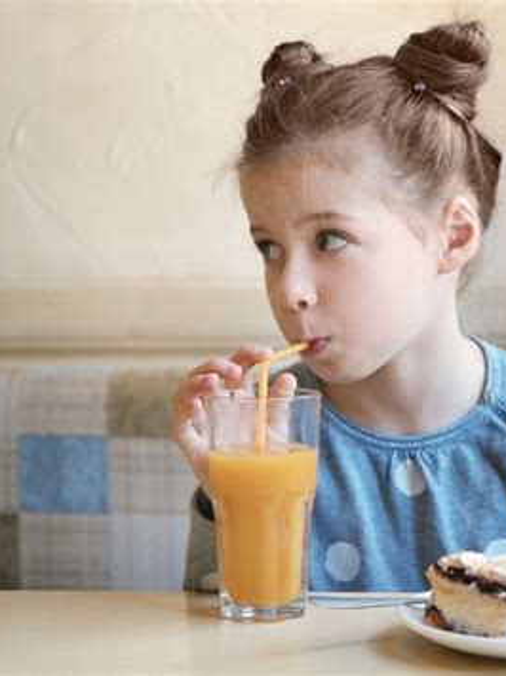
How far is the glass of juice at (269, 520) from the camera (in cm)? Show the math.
Edges: (271, 395), (262, 620)
Actual span ≈ 19.1 cm
Span in the image = √((271 - 262)² + (620 - 395)²) = 225 px
Focal length ≈ 1340 px
Distance = focal length × actual span / span in the image = 1340 × 19.1 / 225 = 113.8 cm
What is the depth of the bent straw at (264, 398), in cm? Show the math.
Edges: (302, 342), (256, 448)
Actual span ≈ 9.7 cm
Span in the image = √((302 - 256)² + (448 - 342)²) = 116 px
Distance = focal length × actual span / span in the image = 1340 × 9.7 / 116 = 112.1 cm
